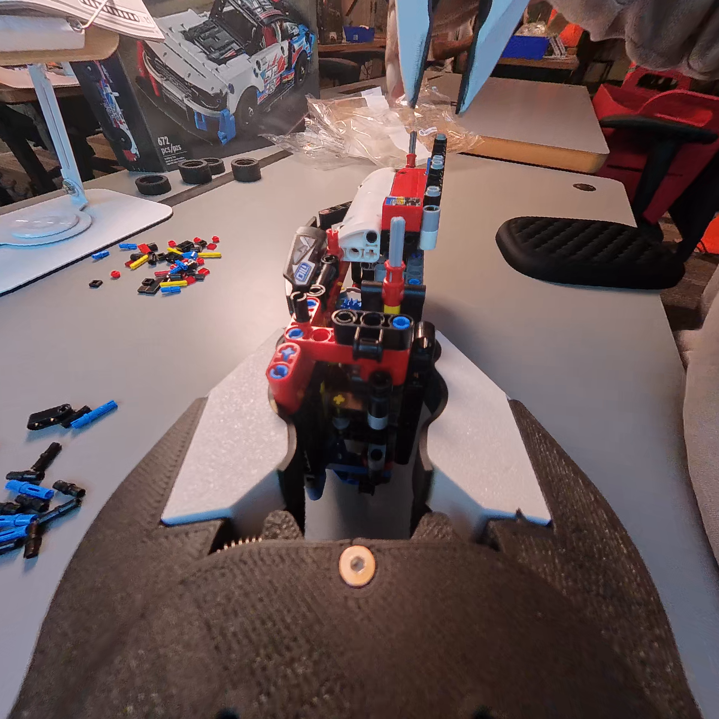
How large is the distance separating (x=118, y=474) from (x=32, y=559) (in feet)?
0.147

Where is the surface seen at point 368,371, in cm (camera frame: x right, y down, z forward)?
(0.3, 0.4, 9.7)

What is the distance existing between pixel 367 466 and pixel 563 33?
4344mm

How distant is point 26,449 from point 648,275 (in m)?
0.525

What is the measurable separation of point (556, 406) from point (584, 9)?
0.292 m

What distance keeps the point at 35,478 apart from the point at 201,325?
5.39 inches

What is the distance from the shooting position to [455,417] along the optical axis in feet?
0.279

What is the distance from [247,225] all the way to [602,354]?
0.401 metres

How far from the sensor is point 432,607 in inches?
1.79

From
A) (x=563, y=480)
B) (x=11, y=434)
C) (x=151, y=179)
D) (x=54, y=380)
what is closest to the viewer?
(x=563, y=480)

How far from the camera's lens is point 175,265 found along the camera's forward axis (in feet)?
0.997

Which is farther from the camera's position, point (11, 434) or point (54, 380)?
point (54, 380)

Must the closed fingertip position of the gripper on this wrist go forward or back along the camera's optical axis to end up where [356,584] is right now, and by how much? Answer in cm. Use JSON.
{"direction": "back", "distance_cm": 10.2}

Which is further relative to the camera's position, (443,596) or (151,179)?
(151,179)

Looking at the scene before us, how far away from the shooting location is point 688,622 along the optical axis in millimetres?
136

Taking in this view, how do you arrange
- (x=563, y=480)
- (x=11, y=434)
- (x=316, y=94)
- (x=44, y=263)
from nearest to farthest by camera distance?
(x=563, y=480), (x=11, y=434), (x=44, y=263), (x=316, y=94)

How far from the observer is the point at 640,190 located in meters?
0.824

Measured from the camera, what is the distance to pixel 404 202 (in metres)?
0.120

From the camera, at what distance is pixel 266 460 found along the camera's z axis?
7.2 centimetres

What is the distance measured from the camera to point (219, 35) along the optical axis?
0.464 m

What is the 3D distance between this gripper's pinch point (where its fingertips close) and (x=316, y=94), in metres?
0.743

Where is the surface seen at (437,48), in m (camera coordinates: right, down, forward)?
(0.566, -2.262, 2.197)

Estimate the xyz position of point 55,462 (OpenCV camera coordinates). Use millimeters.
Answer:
(-174, 59, 173)

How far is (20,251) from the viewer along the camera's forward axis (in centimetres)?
31.3

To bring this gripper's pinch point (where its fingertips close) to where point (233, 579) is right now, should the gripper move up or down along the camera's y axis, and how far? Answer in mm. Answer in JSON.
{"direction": "down", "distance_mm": 50}

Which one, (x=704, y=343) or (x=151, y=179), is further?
(x=151, y=179)

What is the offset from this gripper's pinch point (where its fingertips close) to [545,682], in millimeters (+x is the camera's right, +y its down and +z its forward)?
(24, 56, -114)
